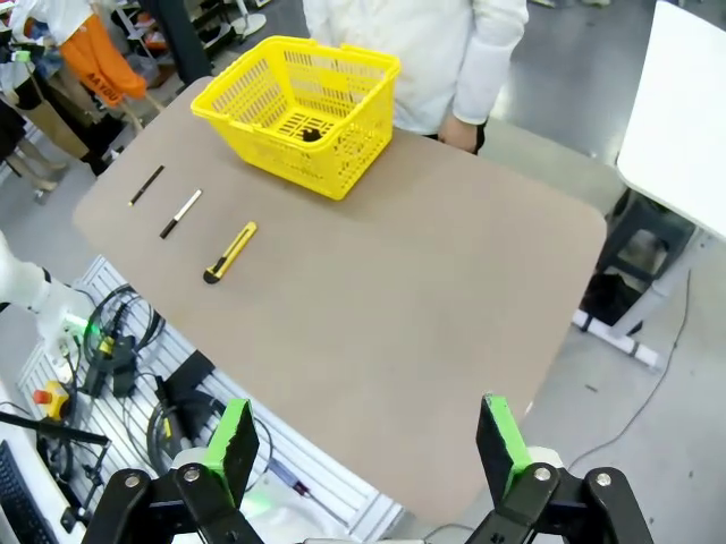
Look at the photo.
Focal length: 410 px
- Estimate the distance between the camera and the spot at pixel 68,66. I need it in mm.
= 1879
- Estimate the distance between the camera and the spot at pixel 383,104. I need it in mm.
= 671
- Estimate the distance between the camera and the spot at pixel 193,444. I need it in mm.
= 726
